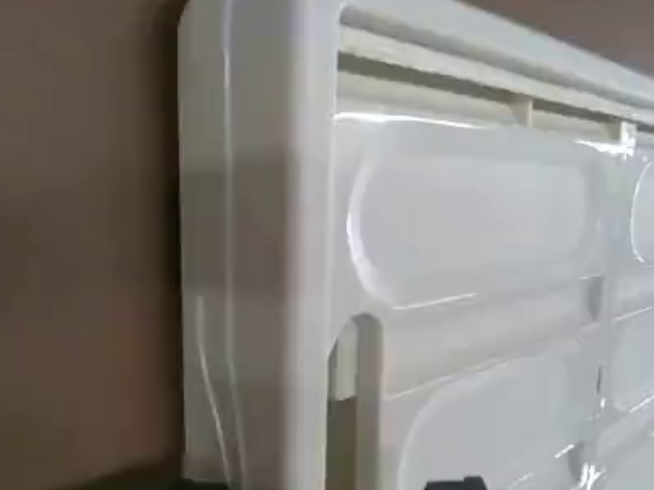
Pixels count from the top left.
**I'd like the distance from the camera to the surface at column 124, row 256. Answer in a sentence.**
The range from the camera to the surface at column 124, row 256 is 16.3cm.

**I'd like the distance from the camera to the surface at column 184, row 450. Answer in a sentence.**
The range from the camera to the surface at column 184, row 450 is 18.0cm.

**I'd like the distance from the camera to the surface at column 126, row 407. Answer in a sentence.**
The range from the camera to the surface at column 126, row 407 is 16.7cm.

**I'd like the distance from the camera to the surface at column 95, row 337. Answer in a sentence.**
The range from the camera to the surface at column 95, row 337 is 15.9cm.

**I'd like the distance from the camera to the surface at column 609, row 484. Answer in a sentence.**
The range from the camera to the surface at column 609, row 484 is 32.6cm.

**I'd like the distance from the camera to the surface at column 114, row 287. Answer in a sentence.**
The range from the camera to the surface at column 114, row 287 is 16.2cm.

